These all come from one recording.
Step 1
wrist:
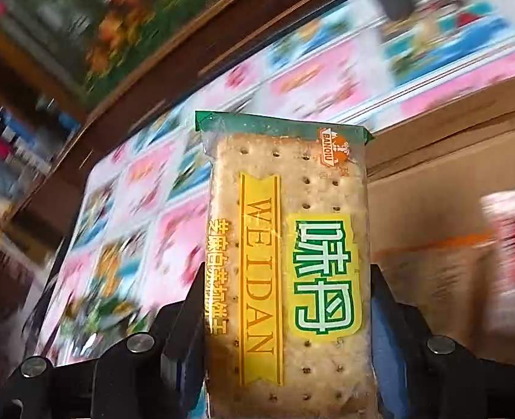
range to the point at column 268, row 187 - 4.2 inches.
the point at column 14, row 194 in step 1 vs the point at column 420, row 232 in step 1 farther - The point at column 14, row 194 in step 1.
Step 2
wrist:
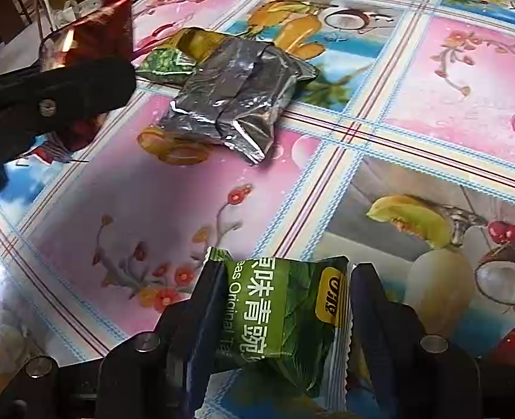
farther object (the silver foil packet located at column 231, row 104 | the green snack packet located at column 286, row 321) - The silver foil packet.
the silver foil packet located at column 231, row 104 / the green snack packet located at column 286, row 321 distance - 4.5 inches.
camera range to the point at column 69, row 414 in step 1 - 2.7 inches.
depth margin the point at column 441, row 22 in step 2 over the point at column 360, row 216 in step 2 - 2.6 inches.
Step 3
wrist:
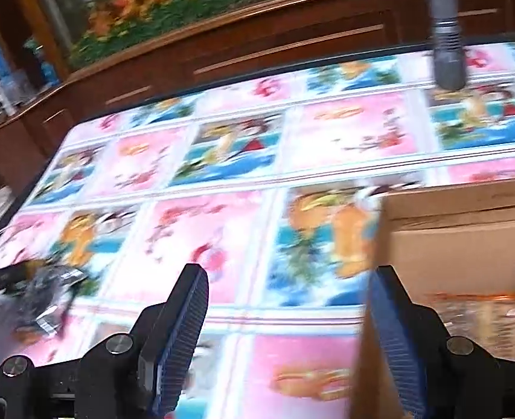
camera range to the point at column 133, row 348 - 3.1 inches.
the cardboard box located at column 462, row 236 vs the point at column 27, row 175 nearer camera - The cardboard box located at column 462, row 236.
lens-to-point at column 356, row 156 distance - 13.5 inches.
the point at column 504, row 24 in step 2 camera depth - 8.2 inches.
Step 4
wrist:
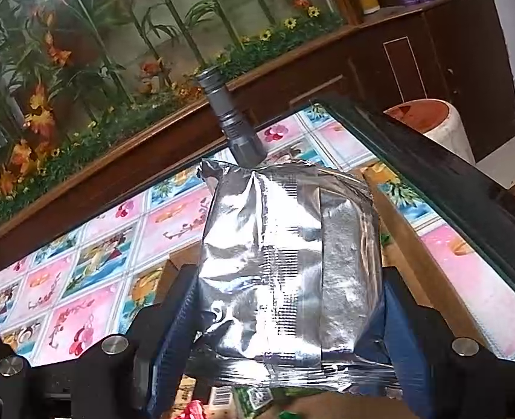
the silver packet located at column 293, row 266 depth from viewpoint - 4.4 inches.
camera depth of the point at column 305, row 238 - 4.5 inches.
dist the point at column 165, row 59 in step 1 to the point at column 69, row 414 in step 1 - 52.5 inches.
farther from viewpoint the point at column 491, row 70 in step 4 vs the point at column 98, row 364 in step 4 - The point at column 491, row 70 in step 4.
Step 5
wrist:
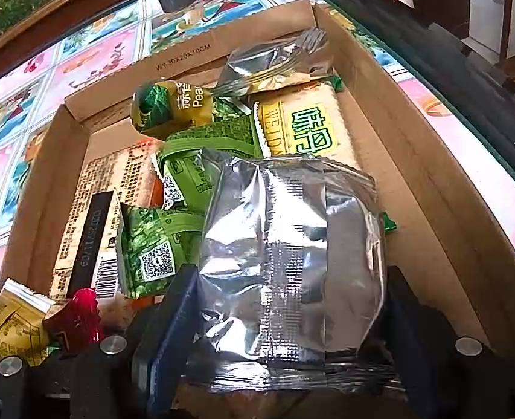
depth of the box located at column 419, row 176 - 5.8 inches.
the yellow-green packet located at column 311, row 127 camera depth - 6.8 inches.
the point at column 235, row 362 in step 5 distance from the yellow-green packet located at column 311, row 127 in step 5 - 4.4 inches.
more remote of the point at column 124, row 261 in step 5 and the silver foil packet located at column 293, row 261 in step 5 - The point at column 124, row 261 in step 5.
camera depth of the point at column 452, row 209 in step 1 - 7.9 inches.
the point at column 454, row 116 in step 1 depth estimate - 7.7 inches.
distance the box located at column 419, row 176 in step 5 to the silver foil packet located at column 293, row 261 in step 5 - 3.0 inches.
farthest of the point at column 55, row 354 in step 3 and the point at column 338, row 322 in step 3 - The point at column 55, row 354 in step 3.
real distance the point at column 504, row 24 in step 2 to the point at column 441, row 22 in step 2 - 2.1 inches.
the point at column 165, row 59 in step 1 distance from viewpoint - 48.5 inches.
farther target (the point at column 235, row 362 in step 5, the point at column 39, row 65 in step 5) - The point at column 39, row 65 in step 5.
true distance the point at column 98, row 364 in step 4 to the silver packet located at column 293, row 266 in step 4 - 2.5 inches.
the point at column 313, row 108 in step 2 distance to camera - 7.8 inches.
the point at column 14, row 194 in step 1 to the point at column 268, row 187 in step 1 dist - 80.5 inches.
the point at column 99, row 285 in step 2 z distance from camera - 6.5 inches.
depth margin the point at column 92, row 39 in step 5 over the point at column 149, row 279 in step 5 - 12.4 inches.
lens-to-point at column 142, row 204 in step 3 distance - 15.9 inches.
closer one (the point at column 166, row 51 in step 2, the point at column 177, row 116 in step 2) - The point at column 177, row 116 in step 2.
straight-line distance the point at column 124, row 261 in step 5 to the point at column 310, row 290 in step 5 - 2.7 inches.
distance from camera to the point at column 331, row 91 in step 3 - 17.7 inches.
